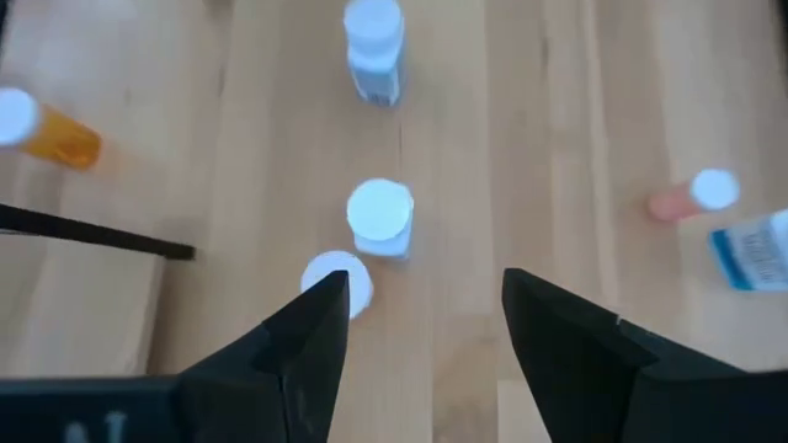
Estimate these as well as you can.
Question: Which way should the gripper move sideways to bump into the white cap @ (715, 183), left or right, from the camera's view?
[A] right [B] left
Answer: A

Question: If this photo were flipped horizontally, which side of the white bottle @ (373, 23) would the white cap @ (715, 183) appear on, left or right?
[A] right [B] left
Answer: B

